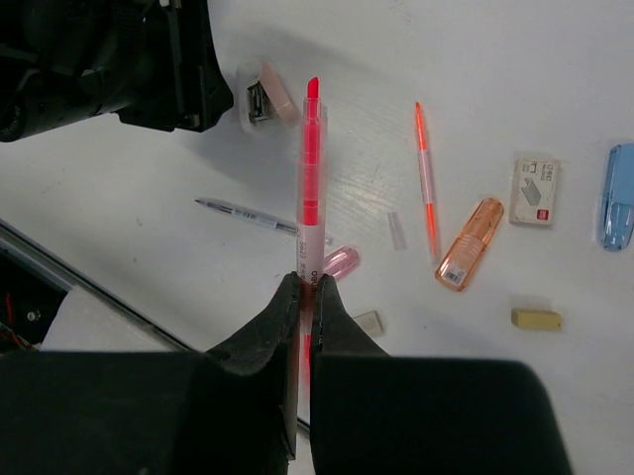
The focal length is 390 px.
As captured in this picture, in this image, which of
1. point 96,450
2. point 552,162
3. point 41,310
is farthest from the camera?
point 41,310

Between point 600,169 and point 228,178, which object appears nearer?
point 600,169

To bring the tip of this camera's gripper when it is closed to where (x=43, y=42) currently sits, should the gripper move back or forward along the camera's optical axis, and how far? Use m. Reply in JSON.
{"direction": "forward", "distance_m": 0.019}

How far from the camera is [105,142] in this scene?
42.4cm

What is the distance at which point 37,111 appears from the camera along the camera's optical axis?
19.3cm

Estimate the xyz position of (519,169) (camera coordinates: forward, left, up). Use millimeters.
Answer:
(320, -161, 54)

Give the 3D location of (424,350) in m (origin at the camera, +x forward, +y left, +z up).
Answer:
(0.346, -0.088, -0.104)

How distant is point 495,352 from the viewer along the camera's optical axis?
333 mm

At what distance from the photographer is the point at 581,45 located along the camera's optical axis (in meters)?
0.324

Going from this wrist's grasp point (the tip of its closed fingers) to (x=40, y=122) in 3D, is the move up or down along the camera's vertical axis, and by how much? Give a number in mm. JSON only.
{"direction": "up", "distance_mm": 77}

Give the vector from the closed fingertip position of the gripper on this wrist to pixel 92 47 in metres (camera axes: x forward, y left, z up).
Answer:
(0.033, 0.104, 0.108)

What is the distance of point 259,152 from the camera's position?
0.384 metres

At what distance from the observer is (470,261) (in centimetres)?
32.8

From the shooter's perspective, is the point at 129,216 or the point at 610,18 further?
the point at 129,216

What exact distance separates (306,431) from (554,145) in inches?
13.73

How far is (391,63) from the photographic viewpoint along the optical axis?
14.11 inches

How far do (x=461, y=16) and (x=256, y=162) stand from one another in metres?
0.231

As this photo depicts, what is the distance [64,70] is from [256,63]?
0.672 ft

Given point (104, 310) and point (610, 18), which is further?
point (104, 310)

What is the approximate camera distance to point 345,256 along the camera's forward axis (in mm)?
360

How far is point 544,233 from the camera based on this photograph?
326 mm

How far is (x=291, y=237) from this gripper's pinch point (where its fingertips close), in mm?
228

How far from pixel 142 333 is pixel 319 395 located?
0.426 meters

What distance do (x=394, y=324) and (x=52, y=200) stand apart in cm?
40.3

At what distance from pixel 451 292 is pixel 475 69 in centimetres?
19.9

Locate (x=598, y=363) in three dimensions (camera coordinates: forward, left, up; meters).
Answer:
(0.315, -0.224, -0.106)

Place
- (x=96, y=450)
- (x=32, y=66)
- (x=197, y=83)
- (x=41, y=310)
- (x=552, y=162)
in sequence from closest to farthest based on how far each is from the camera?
(x=96, y=450), (x=32, y=66), (x=197, y=83), (x=552, y=162), (x=41, y=310)
